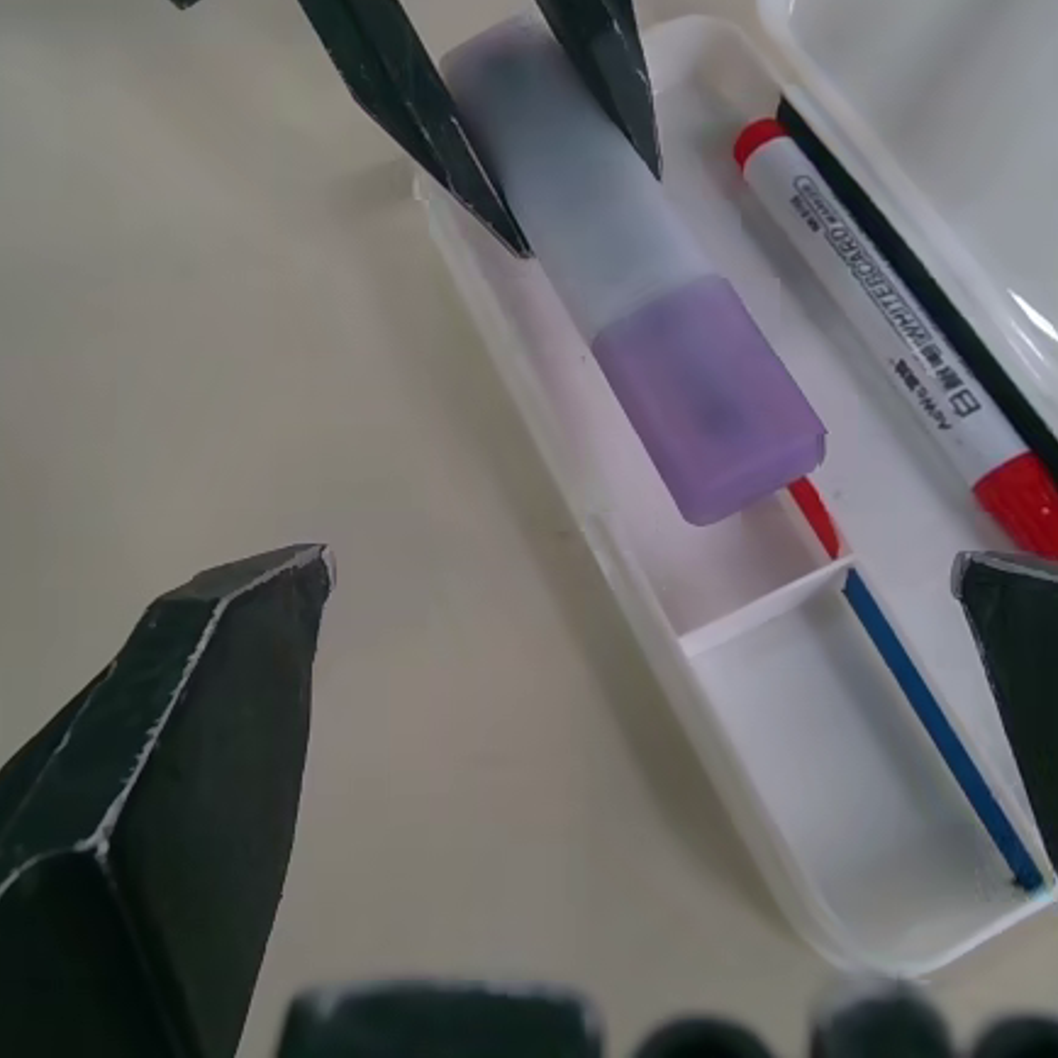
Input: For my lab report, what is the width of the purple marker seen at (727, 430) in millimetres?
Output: Around 25 millimetres
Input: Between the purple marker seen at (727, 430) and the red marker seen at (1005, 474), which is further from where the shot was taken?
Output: The red marker
